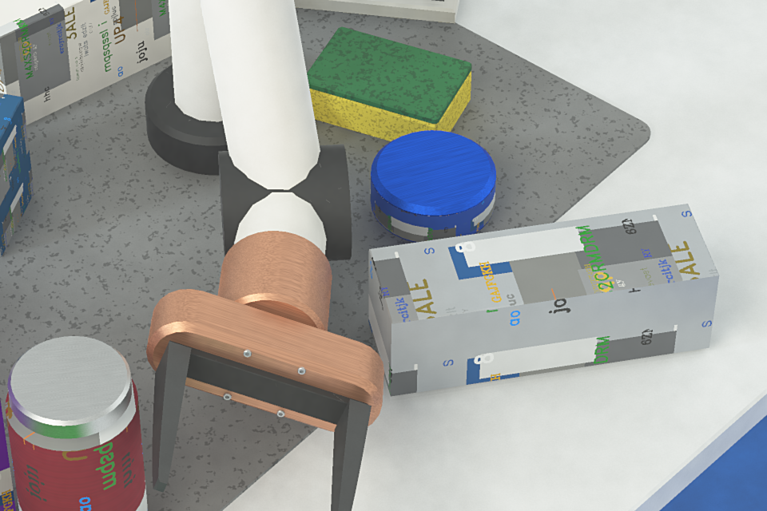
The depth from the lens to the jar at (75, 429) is 146 centimeters.
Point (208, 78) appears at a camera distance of 176 centimeters.
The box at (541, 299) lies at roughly 162 centimeters from the camera.
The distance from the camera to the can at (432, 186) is 174 centimeters.
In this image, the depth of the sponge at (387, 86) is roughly 182 centimeters.
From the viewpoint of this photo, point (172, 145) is 179 centimeters away.
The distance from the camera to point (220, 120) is 179 centimeters.
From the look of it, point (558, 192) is 179 centimeters from the camera.
